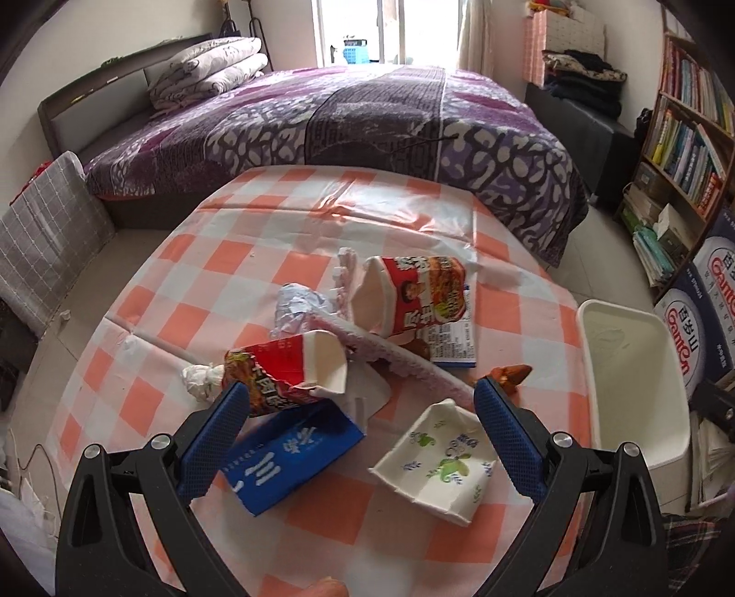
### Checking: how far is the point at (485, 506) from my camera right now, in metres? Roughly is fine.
0.17 metres

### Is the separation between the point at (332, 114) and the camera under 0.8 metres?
yes

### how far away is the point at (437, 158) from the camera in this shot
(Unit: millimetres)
454 millimetres

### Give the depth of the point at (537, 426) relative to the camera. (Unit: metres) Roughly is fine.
0.07 metres

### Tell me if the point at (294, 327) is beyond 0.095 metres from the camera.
yes

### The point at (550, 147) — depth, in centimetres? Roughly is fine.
39 centimetres

